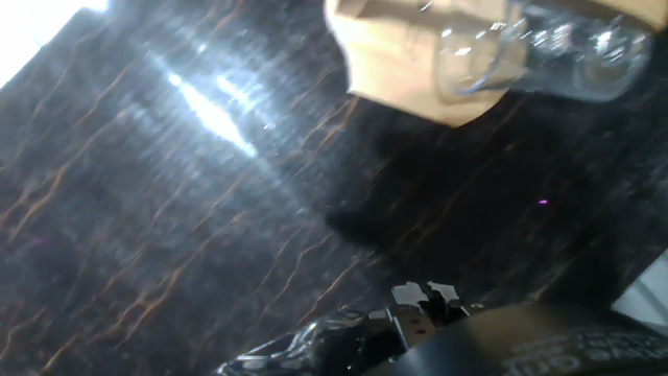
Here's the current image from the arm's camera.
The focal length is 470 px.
[request] I'm trying to figure out if the spot at <488, 258> or the spot at <185, 18> is closer to the camera. Which?
[reply] spot at <185, 18>
[request] From the viewpoint of this shot, is the spot at <2, 41> under 1.1 metres away?
[reply] yes
[request] How far off is the spot at <440, 282> from whoever took this picture, in m? Leave out the unit.
[reply] 0.517
[request] So how far away from us is the spot at <263, 307> in this picture, in m? Leave out the unit.
[reply] 0.497
[request] What is the depth value of the spot at <507, 136>, in m? Leave out the unit.
[reply] 0.502
[request] depth of the spot at <409, 262>
(in m) Leave out the unit.
[reply] 0.509
